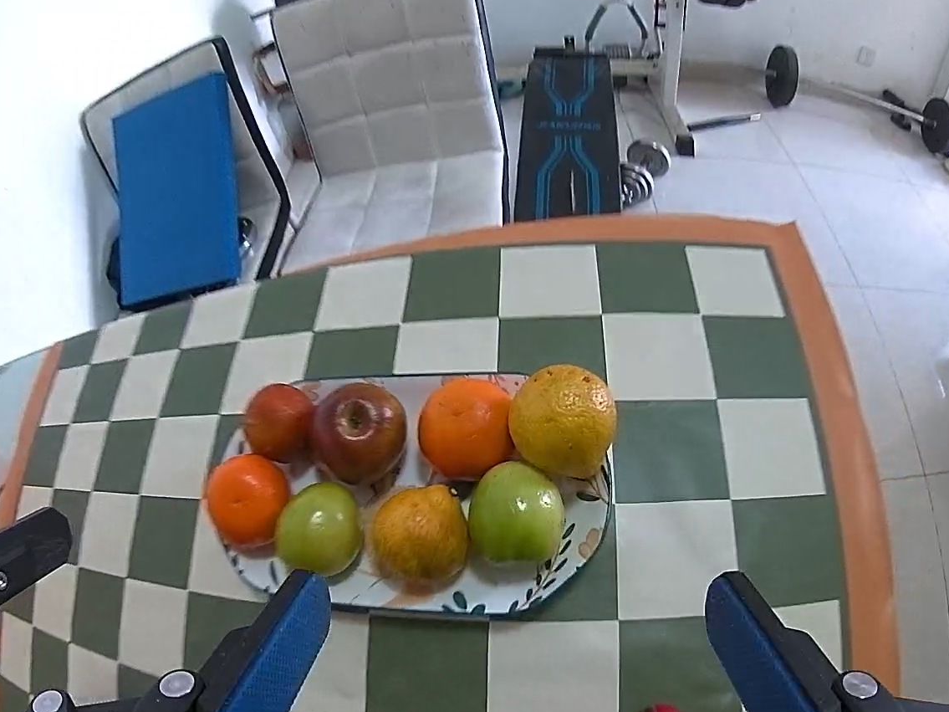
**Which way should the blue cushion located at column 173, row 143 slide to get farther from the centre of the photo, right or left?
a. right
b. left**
b

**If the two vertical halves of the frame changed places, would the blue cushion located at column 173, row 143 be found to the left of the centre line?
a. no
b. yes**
a

